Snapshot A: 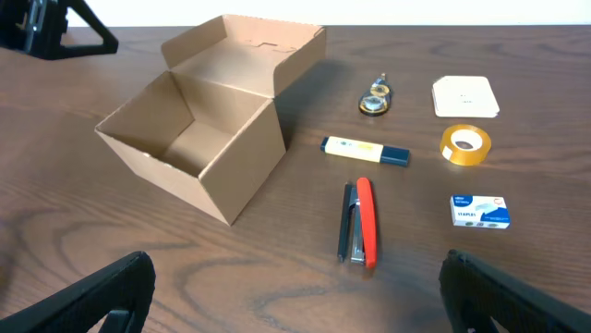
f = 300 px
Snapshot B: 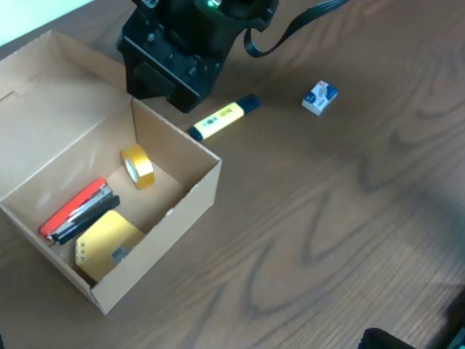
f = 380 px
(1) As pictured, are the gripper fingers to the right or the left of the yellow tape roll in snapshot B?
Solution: Right.
